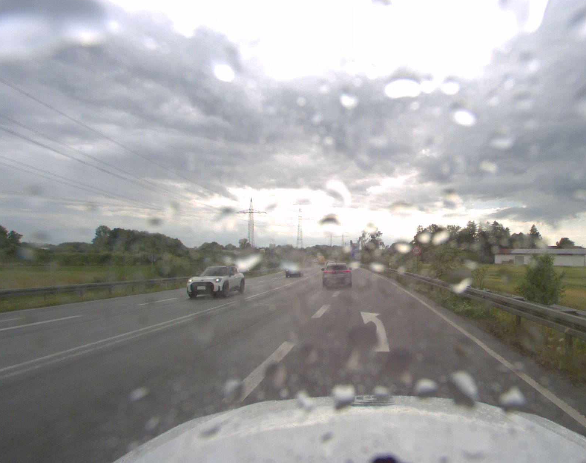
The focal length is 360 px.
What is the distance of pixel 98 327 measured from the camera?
9835 millimetres

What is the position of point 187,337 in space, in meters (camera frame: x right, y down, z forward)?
(-2.15, 2.23, 8.02)

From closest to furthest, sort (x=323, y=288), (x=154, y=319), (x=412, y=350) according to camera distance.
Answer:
(x=412, y=350)
(x=154, y=319)
(x=323, y=288)

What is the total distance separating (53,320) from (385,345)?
10307 millimetres

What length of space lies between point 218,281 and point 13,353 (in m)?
11.5

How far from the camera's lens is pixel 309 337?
7.22m

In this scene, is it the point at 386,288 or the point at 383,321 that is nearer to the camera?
the point at 383,321

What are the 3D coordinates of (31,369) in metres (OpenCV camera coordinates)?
(-3.75, 2.03, 5.97)

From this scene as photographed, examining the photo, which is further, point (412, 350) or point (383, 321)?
point (383, 321)

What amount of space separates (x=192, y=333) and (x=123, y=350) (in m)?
1.61

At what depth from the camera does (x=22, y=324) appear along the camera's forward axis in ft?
37.7

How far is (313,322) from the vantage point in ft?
29.6

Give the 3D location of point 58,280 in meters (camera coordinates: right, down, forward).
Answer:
(-28.90, 6.39, 51.78)

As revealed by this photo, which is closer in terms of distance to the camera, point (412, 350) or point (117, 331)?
point (412, 350)

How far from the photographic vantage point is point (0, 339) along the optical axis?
28.9 ft

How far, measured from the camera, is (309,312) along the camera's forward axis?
427 inches

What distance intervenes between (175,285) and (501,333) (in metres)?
24.9

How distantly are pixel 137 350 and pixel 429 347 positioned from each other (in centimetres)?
519

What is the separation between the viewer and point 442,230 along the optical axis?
22584 mm

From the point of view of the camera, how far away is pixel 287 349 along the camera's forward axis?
249 inches

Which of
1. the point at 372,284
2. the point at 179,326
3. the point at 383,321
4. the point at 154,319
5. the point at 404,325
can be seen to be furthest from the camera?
the point at 372,284

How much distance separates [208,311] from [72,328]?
3.61m

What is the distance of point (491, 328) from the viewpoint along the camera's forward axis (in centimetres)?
711
